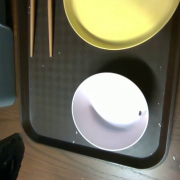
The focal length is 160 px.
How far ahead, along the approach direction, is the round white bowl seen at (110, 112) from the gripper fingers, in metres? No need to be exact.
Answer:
0.17 metres.
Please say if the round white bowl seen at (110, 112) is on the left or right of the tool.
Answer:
Right.
